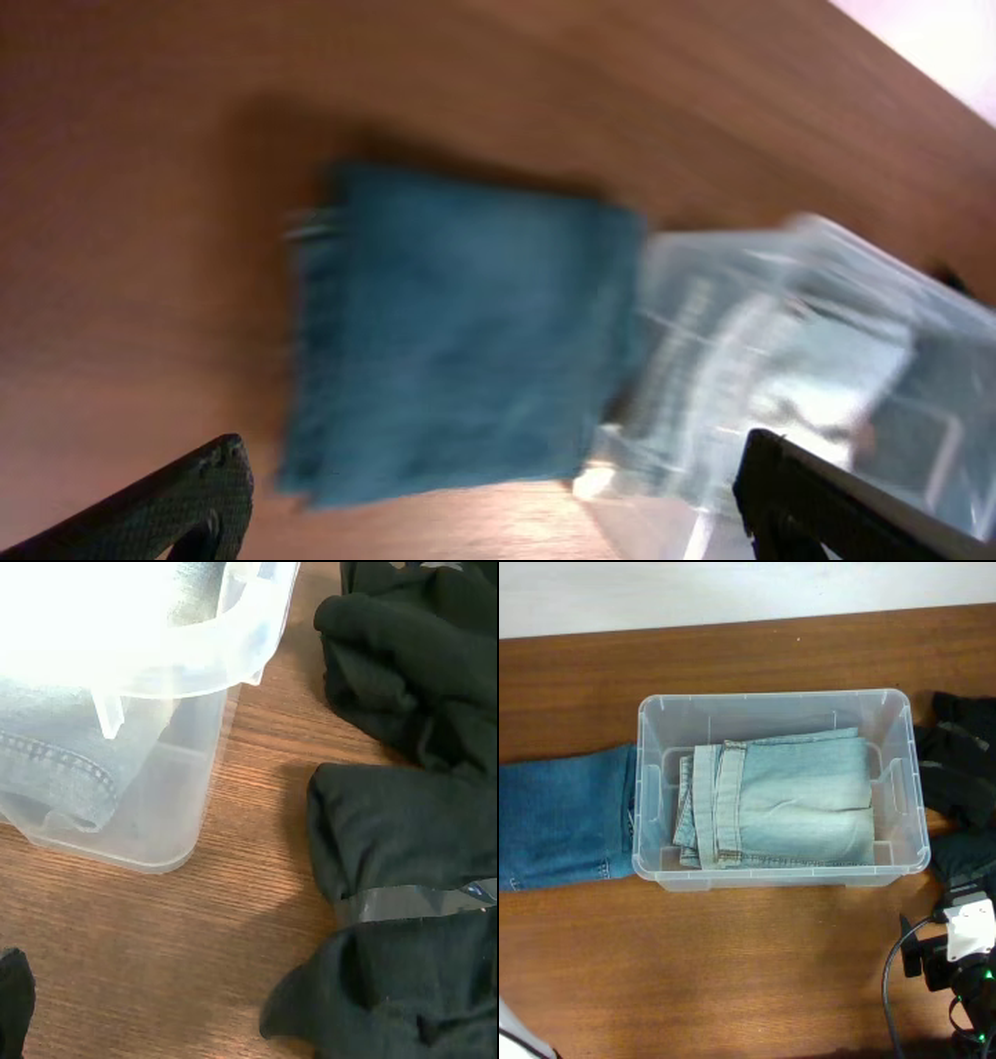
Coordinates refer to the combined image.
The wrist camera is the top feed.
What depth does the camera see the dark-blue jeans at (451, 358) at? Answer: about 30.4 centimeters
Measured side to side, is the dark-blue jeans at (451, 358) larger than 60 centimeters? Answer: no
